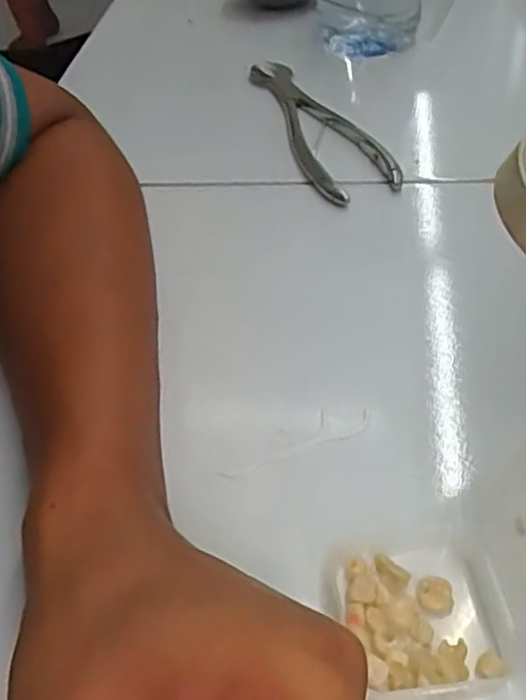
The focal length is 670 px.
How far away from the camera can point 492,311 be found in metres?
0.48

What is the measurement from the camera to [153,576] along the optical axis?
0.19 m

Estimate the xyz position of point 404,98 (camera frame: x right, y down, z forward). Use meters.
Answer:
(0.146, -0.259, 0.675)

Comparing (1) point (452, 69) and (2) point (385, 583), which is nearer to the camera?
(2) point (385, 583)

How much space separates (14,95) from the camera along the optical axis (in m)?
0.32

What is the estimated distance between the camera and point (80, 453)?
230mm

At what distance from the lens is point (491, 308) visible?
47.8 centimetres

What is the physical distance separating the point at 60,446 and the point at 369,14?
1.386 feet

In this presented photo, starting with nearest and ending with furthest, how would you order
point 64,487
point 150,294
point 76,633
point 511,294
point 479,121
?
point 76,633 → point 64,487 → point 150,294 → point 511,294 → point 479,121

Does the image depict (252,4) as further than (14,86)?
Yes

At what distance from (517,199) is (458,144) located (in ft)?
1.92

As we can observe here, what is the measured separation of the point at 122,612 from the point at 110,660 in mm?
13

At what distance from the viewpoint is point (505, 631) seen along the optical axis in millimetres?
221

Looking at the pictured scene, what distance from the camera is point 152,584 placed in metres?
0.19

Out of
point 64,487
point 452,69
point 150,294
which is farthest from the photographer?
point 452,69

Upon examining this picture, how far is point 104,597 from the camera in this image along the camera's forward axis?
7.27 inches

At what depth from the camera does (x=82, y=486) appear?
223 mm

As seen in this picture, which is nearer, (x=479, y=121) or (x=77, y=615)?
(x=77, y=615)

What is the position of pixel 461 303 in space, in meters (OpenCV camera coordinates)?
(0.149, -0.035, 0.495)

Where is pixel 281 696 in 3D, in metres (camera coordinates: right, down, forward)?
(0.004, 0.081, 0.159)

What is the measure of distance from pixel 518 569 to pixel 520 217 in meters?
0.12

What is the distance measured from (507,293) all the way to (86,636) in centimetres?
38.0

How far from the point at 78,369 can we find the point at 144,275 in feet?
0.28
